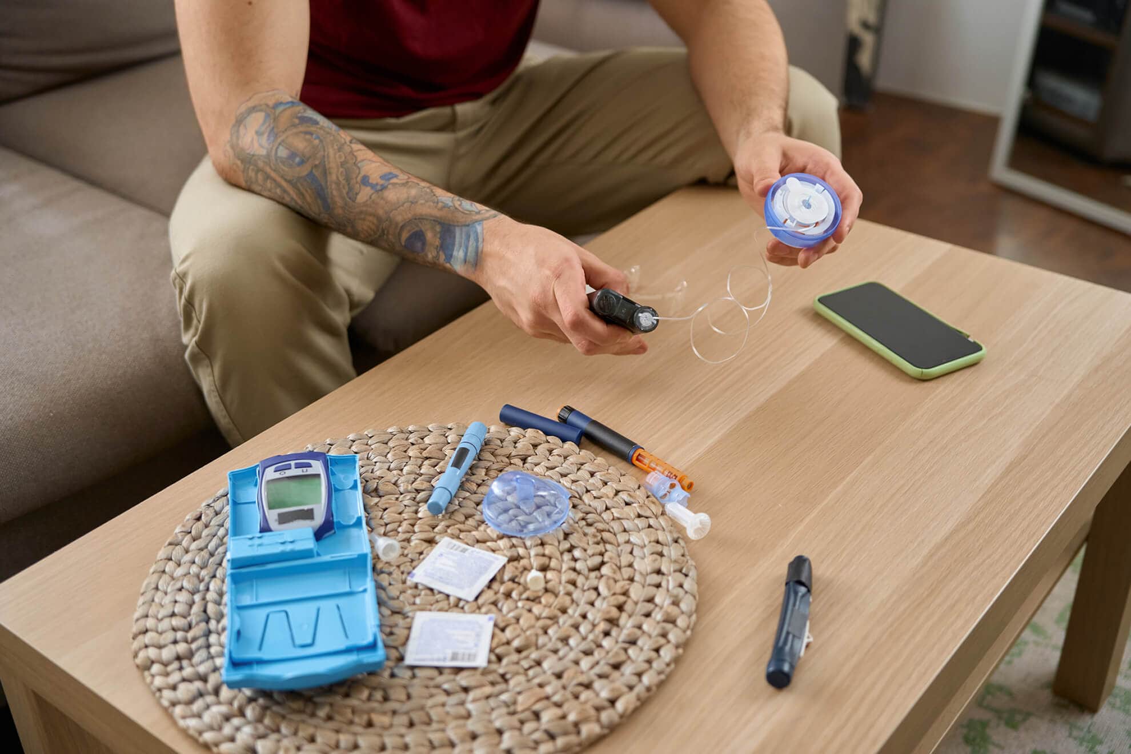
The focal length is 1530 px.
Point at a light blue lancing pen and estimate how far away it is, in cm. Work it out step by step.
Position in the image: (457, 468)
Edges: (431, 513), (482, 422)
Size in the image = sqrt((482 - 431)^2 + (513 - 422)^2) = 104 px
Actual size: about 7.1 cm
Depth = focal length * actual size / size in the image = 1530 * 7.1 / 104 = 104.5 cm
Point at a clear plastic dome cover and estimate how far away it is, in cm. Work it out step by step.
Position in the image: (525, 504)
Edges: (483, 503), (568, 505)
Size in the image = sqrt((568 - 483)^2 + (505 - 503)^2) = 85 px
Actual size: about 5.6 cm
Depth = focal length * actual size / size in the image = 1530 * 5.6 / 85 = 100.8 cm
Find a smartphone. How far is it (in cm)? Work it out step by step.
Position in the image: (899, 329)
Edges: (820, 295), (976, 363)
Size in the image = sqrt((976 - 820)^2 + (363 - 295)^2) = 170 px
Actual size: about 13.3 cm
Depth = focal length * actual size / size in the image = 1530 * 13.3 / 170 = 119.7 cm
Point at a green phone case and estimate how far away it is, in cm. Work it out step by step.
Position in the image: (888, 351)
Edges: (813, 305), (976, 362)
Size in the image = sqrt((976 - 813)^2 + (362 - 305)^2) = 173 px
Actual size: about 13.2 cm
Depth = focal length * actual size / size in the image = 1530 * 13.2 / 173 = 116.7 cm
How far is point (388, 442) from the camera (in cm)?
107.2
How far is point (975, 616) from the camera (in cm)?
93.8
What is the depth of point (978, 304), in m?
1.250
